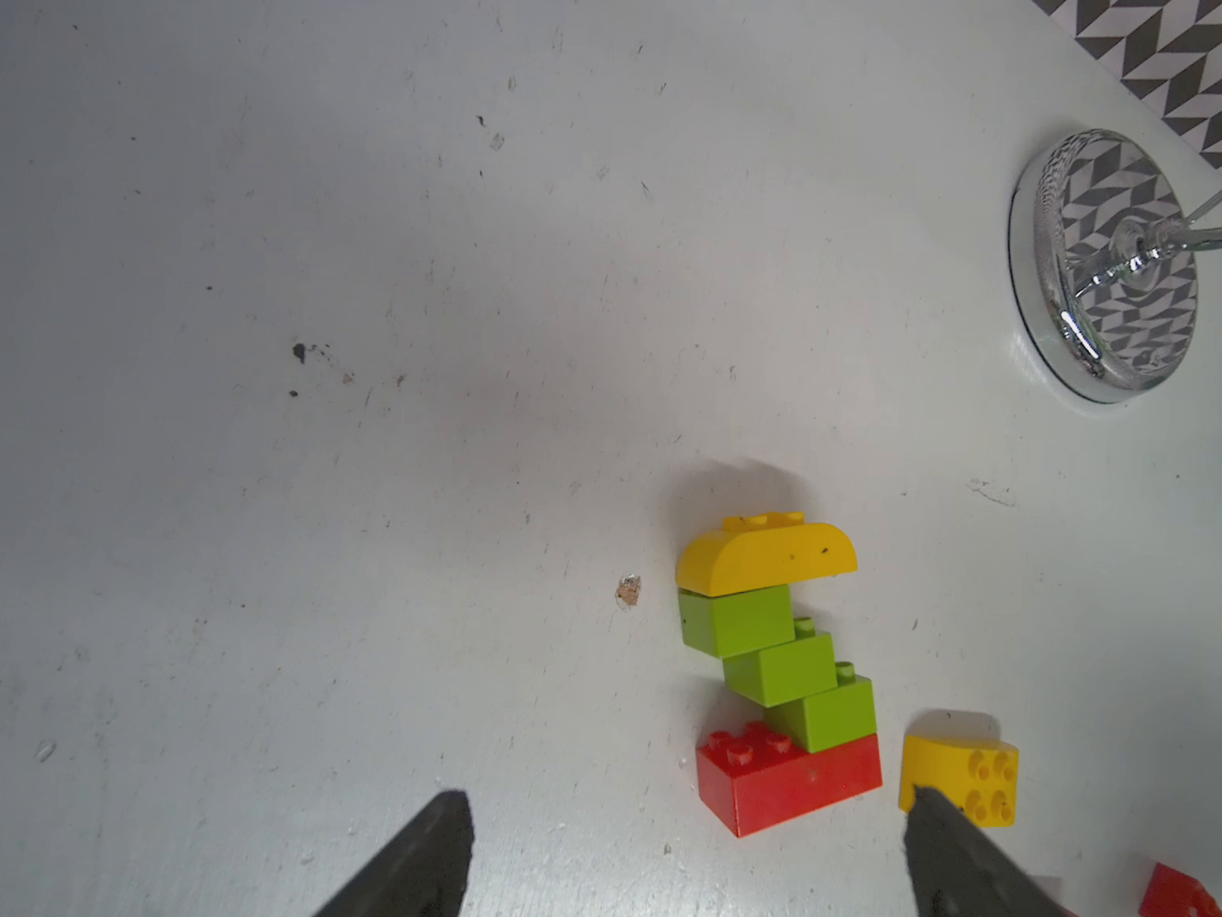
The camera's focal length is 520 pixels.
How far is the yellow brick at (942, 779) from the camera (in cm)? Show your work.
True span ≈ 5.4 cm
Edge pixels: (902, 777), (1016, 785)
Span in pixels = √((1016 − 902)² + (785 − 777)²) = 114 px
Distance = focal length × true span ÷ span in pixels = 520 × 5.4 ÷ 114 = 24.6 cm
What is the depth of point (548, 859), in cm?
18.8
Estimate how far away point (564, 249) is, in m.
0.209
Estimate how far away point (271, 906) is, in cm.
15.8
